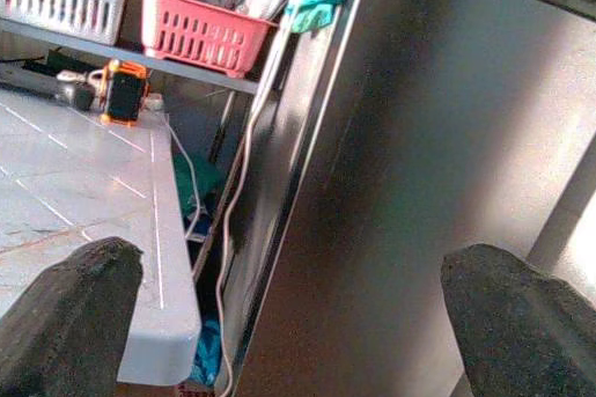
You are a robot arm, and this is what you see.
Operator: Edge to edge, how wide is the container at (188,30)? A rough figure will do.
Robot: 5 inches
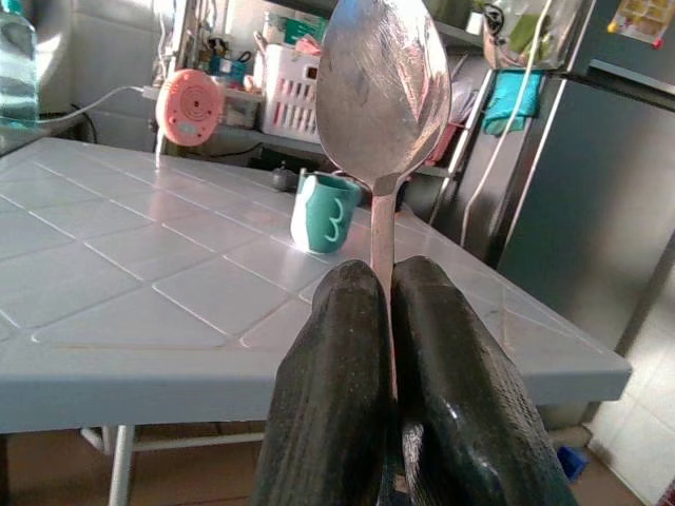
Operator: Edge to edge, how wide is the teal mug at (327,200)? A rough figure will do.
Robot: 3 inches
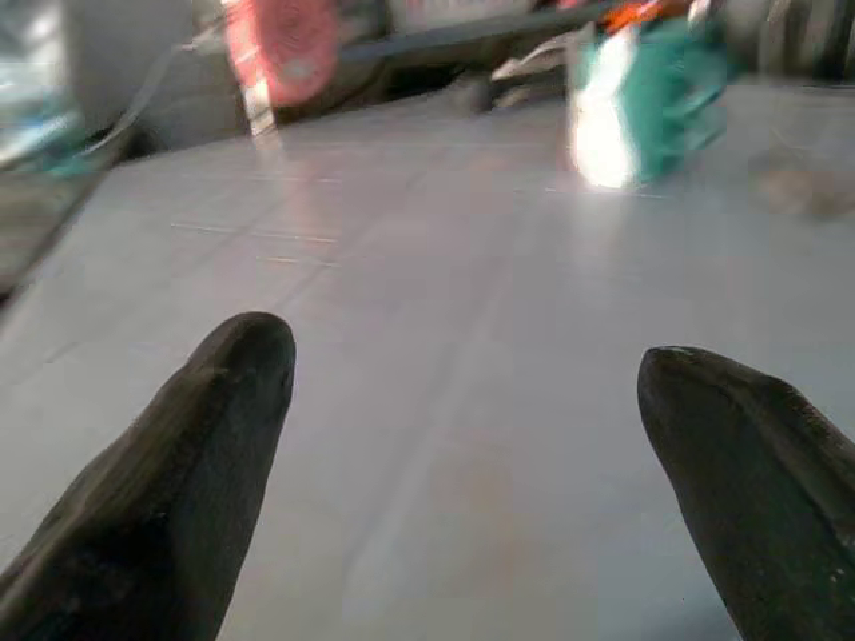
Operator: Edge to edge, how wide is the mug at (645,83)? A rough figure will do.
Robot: 4 inches
